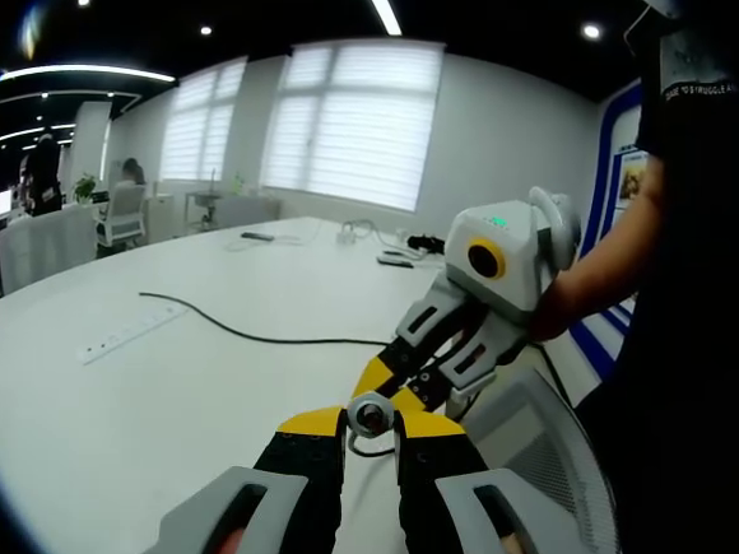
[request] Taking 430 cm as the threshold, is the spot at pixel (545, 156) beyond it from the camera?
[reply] Nope.
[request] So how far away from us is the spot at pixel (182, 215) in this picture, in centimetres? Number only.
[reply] 297.4
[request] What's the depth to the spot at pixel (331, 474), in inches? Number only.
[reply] 2.3
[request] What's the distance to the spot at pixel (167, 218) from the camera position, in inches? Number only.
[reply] 108.9
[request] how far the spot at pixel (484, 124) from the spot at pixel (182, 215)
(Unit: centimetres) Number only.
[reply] 374.1
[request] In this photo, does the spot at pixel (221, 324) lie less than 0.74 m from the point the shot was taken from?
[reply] Yep.
